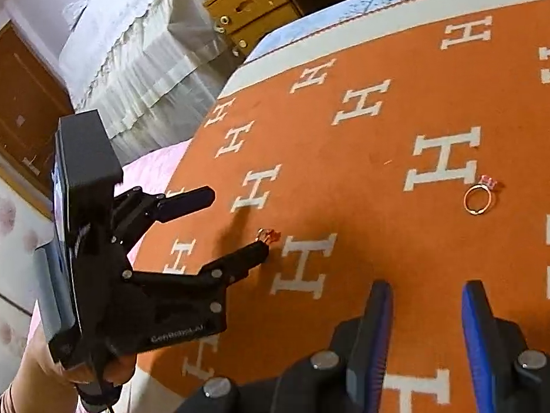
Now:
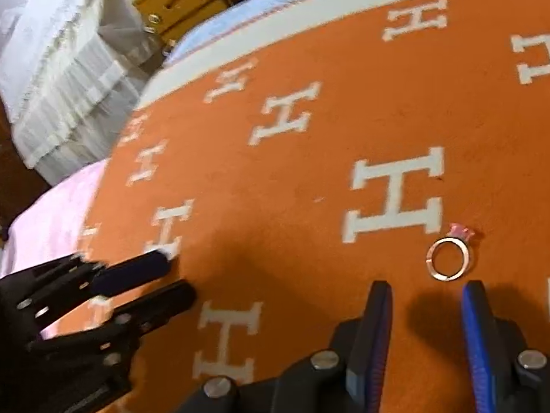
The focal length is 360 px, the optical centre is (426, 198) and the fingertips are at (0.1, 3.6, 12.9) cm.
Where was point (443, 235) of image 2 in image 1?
[476, 184]
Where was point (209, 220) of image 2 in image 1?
[296, 178]
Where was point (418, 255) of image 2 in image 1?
[457, 198]
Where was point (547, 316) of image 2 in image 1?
[544, 241]
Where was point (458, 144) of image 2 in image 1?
[492, 124]
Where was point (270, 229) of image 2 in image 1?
[347, 183]
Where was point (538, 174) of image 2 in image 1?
[547, 146]
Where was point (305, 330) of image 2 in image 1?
[369, 251]
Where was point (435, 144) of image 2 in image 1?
[475, 125]
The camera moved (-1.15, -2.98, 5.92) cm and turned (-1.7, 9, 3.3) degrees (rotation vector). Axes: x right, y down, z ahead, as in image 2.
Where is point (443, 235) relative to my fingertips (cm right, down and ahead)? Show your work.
Match in image 1: (476, 184)
Lens distortion: small
With the camera's turn undone = (476, 184) rotated by (1.7, -9, -3.3) degrees = (418, 172)
Shift in y = 172 − 235 = -63 px
Pixels from centre = 172 − 198 = -26 px
Depth = (focal length × move down − pixels from centre × move ahead) ÷ shift = (360 × (-2.98) − (-26) × 5.92) ÷ (-63) = (-1072.8 − (-153.92)) ÷ (-63) = -918.88 ÷ (-63) = 14.6 cm
Right of the camera = (x − centre x) × depth ÷ focal length = (443 − 426) × 14.6 ÷ 360 = 0.7 cm
Down from the camera = (y − centre y) × depth ÷ focal length = (235 − 198) × 14.6 ÷ 360 = 1.5 cm
From the fingertips = (right, down, depth) − fingertips = (0.7, 1.5, 14.6) − (0.1, 3.6, 12.9) = (0.6, -2.1, 1.7) cm
Would closing now pinch that exact spot? no
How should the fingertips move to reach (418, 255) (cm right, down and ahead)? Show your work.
Match in image 1: (457, 198)
Lens distortion: small
With the camera's turn undone = (457, 198) rotated by (1.7, -9, -3.3) degrees = (400, 187)
Shift in y = 187 − 255 = -68 px
Pixels from centre = 187 − 198 = -11 px
Depth = (focal length × move down − pixels from centre × move ahead) ÷ shift = (360 × (-2.98) − (-11) × 5.92) ÷ (-68) = (-1072.8 − (-65.12)) ÷ (-68) = -1007.68 ÷ (-68) = 14.8 cm
Right of the camera = (x − centre x) × depth ÷ focal length = (418 − 426) × 14.8 ÷ 360 = -0.3 cm
Down from the camera = (y − centre y) × depth ÷ focal length = (255 − 198) × 14.8 ÷ 360 = 2.3 cm
From the fingertips = (right, down, depth) − fingertips = (-0.3, 2.3, 14.8) − (0.1, 3.6, 12.9) = (-0.4, -1.3, 1.9) cm
Would closing now pinch that exact spot? no
